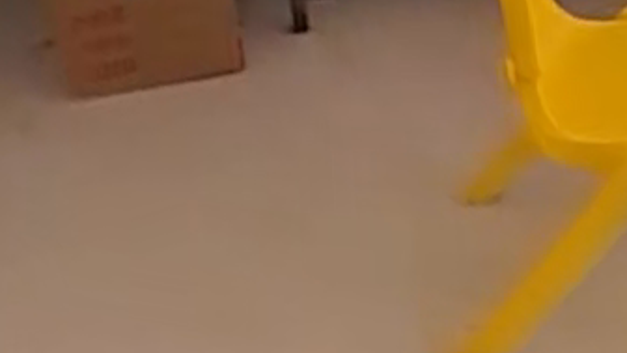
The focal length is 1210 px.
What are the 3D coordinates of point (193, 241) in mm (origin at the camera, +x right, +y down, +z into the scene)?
(-187, 102, 1888)

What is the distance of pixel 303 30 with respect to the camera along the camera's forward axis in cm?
217.5

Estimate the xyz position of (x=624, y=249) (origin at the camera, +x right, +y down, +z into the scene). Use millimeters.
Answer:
(349, 82, 1347)

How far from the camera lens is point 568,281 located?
1.408m

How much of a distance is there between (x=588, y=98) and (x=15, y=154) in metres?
0.963

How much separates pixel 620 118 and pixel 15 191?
3.281 ft

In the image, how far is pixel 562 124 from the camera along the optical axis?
1310mm

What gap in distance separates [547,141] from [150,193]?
30.10 inches

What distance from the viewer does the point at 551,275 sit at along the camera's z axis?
55.60 inches

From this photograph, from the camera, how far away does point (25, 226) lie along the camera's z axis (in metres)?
1.893

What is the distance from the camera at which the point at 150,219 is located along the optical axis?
187.4 cm

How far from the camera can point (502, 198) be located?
1714 mm

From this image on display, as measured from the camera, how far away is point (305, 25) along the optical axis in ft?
7.129

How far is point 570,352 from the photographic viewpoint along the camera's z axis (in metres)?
1.407

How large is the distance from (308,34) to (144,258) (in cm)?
55.7

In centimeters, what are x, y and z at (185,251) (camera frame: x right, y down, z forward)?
(-19.8, 11.6, 188.0)
